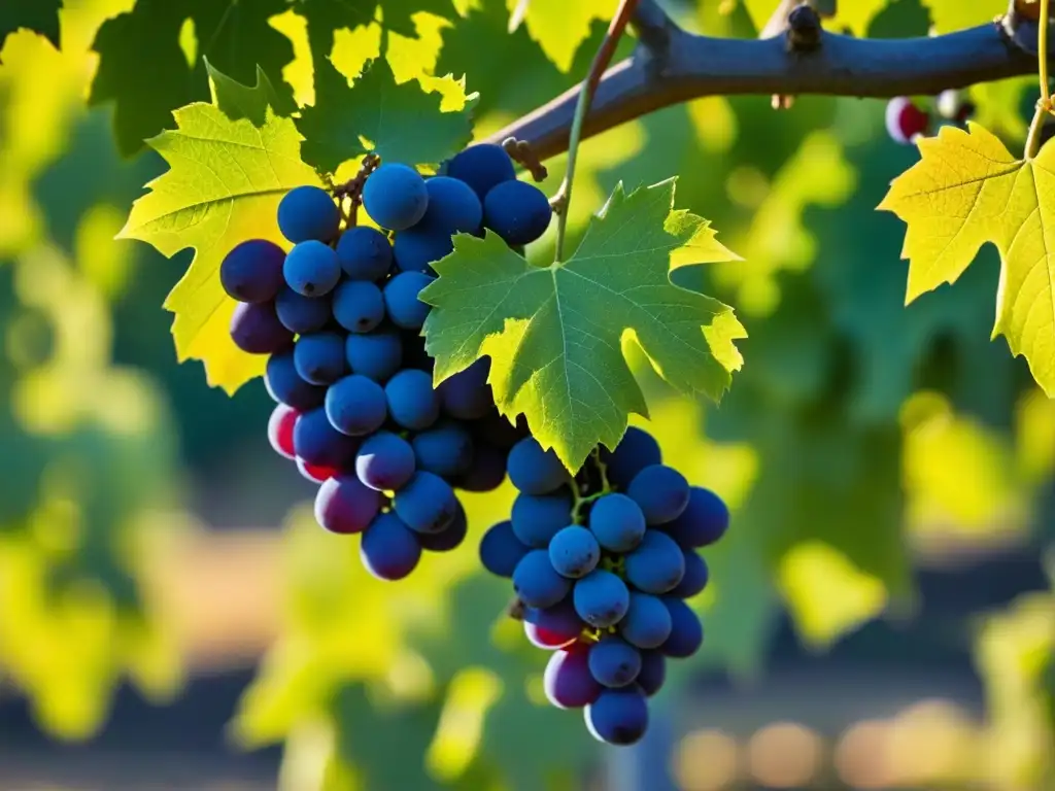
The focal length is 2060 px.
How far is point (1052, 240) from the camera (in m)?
0.482
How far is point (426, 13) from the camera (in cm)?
53.2
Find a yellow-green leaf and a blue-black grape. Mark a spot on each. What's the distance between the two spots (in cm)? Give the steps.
Yellow-green leaf: pixel (583, 321), depth ~ 46.6 cm
Blue-black grape: pixel (517, 212), depth ~ 48.6 cm
Difference across the image ~ 3.1 cm
Depth difference = 48.6 - 46.6 = 2.0 cm
Straight-line distance = sqrt(difference across the image**2 + depth difference**2) = sqrt(3.1**2 + 2.0**2) = 3.7 cm
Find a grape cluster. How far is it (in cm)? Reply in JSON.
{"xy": [381, 350], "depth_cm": 48.8}
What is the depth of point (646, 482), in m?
0.501
